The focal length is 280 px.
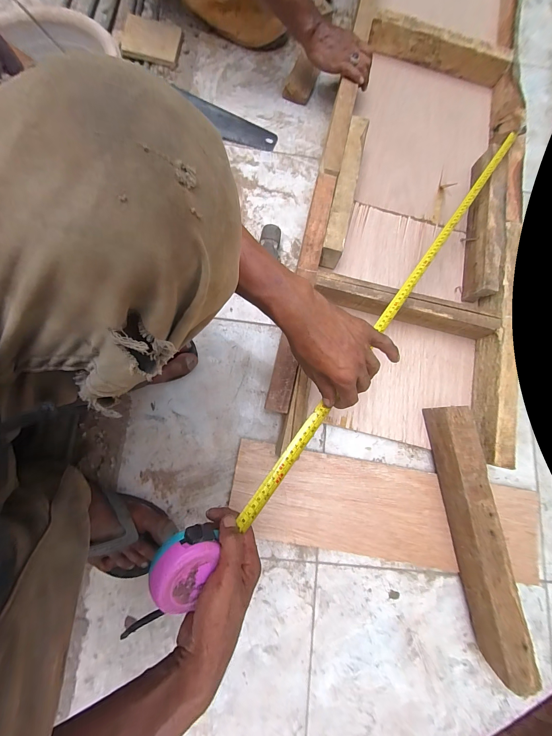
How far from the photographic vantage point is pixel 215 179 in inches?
5.29

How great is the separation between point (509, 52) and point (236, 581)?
3.820 feet

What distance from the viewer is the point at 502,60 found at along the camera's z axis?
65.0 cm

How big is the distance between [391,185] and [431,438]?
0.53 meters

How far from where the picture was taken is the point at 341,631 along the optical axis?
17.60 inches

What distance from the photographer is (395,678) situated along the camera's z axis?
43.4 cm

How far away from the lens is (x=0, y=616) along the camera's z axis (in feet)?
0.54

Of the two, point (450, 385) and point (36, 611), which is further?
point (450, 385)

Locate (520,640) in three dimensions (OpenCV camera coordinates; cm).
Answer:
(33.1, 36.9, 38.4)

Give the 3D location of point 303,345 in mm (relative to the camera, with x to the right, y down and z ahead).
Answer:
(29, -25, 307)

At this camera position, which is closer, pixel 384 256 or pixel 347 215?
pixel 347 215

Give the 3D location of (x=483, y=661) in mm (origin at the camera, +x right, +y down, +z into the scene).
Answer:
(321, 454, 439)

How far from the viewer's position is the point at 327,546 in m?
0.46

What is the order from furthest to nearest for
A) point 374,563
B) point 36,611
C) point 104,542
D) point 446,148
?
1. point 446,148
2. point 374,563
3. point 104,542
4. point 36,611

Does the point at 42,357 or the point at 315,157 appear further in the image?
the point at 315,157

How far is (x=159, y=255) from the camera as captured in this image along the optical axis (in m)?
0.11

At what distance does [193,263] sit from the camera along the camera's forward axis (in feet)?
0.41

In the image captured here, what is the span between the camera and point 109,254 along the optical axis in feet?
0.35

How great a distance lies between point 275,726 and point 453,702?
0.27 meters

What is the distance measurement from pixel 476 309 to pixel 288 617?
1.960 ft

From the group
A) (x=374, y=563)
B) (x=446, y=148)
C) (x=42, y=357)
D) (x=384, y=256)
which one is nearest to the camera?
(x=42, y=357)

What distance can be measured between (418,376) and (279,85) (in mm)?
757

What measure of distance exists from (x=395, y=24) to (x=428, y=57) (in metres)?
0.10
